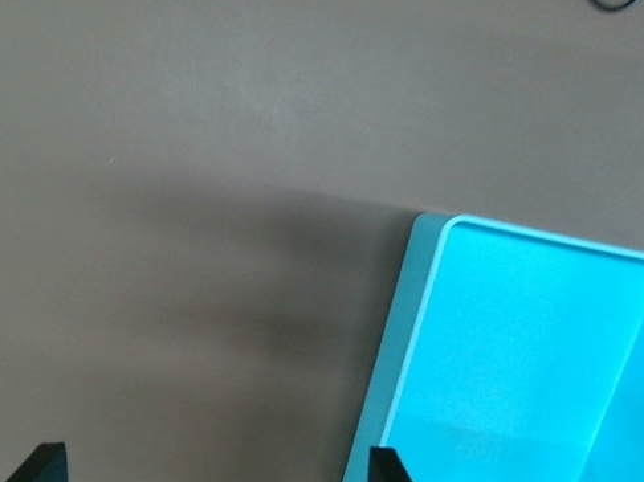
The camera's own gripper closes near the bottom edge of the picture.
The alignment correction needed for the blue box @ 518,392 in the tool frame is 10.0 in to the right and 3.3 in down.
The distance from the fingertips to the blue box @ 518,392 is 15.6 in.
